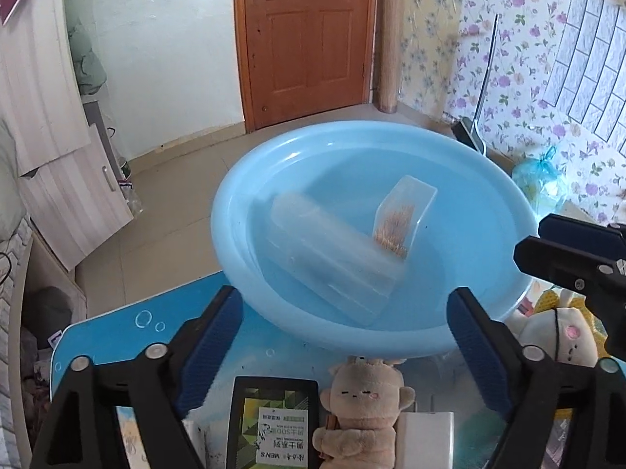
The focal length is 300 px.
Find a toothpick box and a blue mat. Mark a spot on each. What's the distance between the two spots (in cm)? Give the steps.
Toothpick box: at (403, 219), depth ≈ 21.1 cm
Blue mat: at (103, 331), depth ≈ 20.8 cm
Gap in the image plane ≈ 30.4 cm
Depth gap = 21.1 - 20.8 = 0.3 cm
Straight-line distance = √(gap in the image plane² + depth gap²) = √(30.4² + 0.3²) = 30.4 cm
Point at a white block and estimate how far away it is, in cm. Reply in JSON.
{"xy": [425, 440], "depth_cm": 14.4}
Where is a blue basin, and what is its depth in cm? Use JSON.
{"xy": [498, 195], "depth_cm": 24.5}
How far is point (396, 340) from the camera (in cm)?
13.4
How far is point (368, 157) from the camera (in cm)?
32.6
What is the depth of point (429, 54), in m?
1.545
